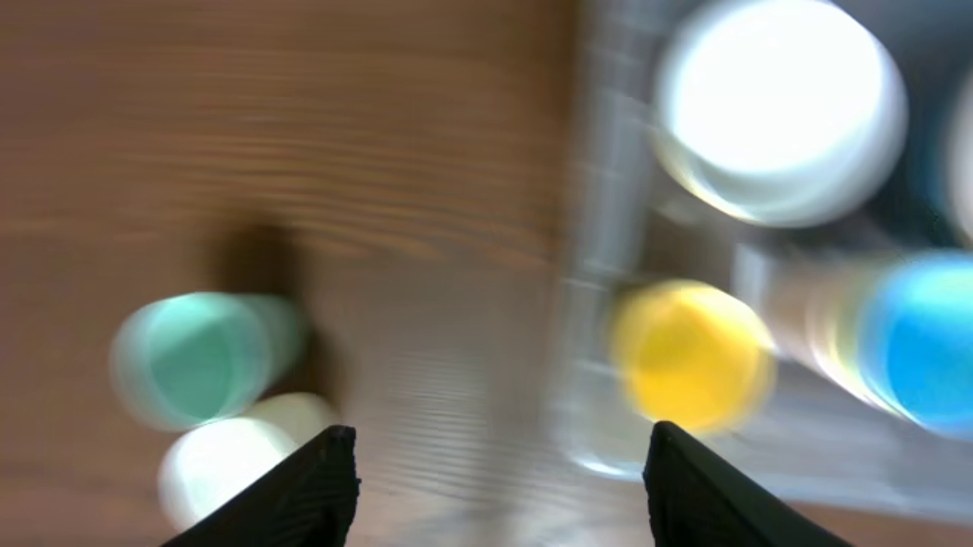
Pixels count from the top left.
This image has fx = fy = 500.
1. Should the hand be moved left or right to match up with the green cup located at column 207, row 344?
left
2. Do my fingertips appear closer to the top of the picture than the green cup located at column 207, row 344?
no
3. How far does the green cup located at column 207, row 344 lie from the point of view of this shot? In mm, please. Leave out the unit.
313
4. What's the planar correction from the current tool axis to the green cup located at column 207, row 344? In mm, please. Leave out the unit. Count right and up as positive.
-180, -105
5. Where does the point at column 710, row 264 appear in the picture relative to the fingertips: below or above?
above
